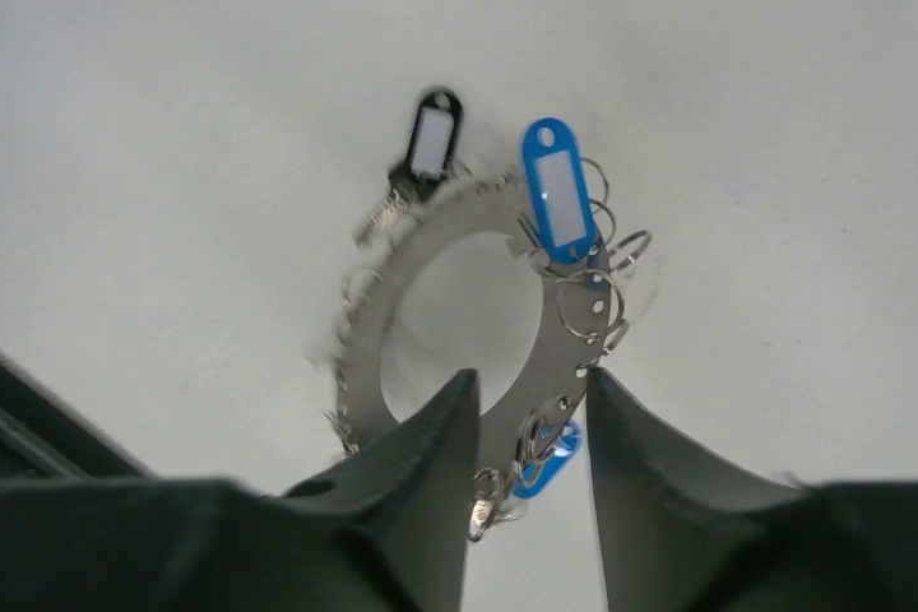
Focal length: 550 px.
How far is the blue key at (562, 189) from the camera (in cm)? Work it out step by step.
Real size ≈ 1.9 cm
Endpoints: (531, 196), (586, 185)
Size in the image = sqrt((586 - 531)^2 + (196 - 185)^2) = 56 px
Depth = focal length * real size / size in the image = 550 * 1.9 / 56 = 18.7 cm
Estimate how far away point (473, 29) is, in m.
0.265
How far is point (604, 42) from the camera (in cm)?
27.2
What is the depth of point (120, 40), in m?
0.250
